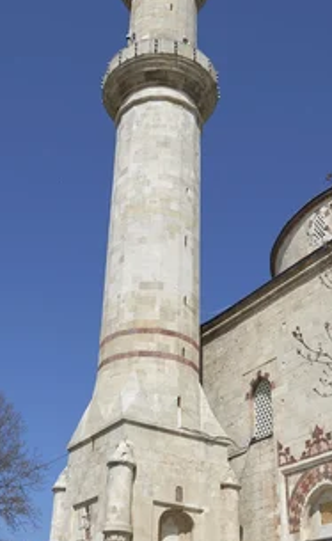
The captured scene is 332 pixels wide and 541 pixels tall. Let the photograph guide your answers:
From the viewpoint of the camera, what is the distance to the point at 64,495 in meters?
19.2

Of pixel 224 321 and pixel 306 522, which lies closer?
pixel 306 522

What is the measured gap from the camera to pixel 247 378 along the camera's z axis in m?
20.6

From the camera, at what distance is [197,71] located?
2358 centimetres

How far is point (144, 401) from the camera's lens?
59.9 feet

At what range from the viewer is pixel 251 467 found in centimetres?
1925

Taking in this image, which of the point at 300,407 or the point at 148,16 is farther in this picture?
the point at 148,16

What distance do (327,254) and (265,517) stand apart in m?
6.96

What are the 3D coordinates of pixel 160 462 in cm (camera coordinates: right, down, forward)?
(-13, 475, 1754)

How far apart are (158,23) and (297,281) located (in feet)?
34.5

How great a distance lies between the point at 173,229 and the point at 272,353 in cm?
465

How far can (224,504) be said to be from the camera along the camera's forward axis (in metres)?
18.1

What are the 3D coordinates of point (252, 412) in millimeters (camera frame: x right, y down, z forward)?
(2457, 4017, 20101)

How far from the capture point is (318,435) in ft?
56.6

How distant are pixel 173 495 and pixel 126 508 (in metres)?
1.59

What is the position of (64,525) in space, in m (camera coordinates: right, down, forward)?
(-2.69, 6.79, 18.68)

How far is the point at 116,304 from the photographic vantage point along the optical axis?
799 inches

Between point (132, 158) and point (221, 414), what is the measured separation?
8.23 m

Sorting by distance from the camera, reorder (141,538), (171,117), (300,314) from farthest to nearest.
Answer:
(171,117) → (300,314) → (141,538)

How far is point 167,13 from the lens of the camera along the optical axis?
24770mm

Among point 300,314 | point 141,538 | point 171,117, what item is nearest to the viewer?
point 141,538

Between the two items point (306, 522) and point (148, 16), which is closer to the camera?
point (306, 522)

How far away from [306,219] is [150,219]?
6.03 m
